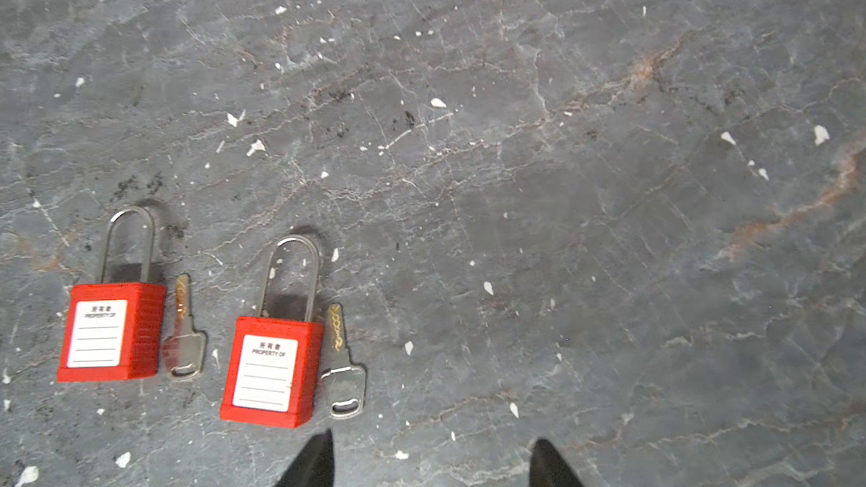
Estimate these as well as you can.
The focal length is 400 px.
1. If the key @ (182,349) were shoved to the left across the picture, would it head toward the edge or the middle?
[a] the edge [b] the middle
a
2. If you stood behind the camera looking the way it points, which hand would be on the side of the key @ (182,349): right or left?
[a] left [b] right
a
